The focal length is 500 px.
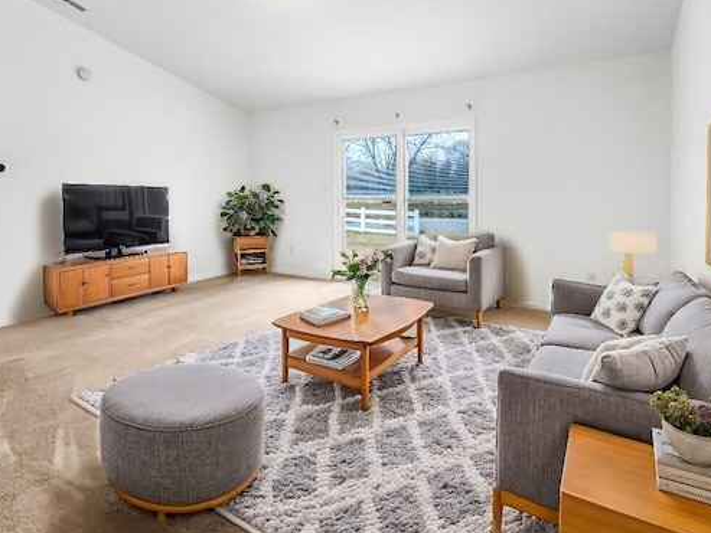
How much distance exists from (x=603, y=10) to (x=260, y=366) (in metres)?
3.82

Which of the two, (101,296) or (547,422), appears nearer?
(547,422)

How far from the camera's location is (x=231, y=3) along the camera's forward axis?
4479mm

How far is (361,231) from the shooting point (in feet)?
21.9

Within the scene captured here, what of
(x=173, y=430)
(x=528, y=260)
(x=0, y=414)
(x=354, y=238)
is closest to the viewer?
(x=173, y=430)

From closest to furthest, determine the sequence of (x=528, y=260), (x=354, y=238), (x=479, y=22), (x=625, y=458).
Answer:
(x=625, y=458) < (x=479, y=22) < (x=528, y=260) < (x=354, y=238)

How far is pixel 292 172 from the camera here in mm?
7099

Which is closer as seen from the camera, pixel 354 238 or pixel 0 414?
pixel 0 414

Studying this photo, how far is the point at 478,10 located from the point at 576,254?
2489 mm

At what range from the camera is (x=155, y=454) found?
1737 millimetres

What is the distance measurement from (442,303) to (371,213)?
230 centimetres

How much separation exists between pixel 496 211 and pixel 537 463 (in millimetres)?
4182

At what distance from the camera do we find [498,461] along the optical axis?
1.73 meters

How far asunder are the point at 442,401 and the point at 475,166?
3.44m

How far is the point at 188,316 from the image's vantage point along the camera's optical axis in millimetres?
4841

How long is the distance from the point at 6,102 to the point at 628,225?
19.2ft

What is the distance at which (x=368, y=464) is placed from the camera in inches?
86.5

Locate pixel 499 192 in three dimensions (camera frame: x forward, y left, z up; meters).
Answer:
(5.49, -1.56, 0.80)

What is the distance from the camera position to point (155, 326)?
4479 mm

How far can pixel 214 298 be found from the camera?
18.5ft

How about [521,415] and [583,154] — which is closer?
[521,415]

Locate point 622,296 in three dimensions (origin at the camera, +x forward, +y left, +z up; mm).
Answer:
(3098, -1624, -184)

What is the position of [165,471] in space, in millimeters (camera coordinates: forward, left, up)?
(1744, 688, -742)
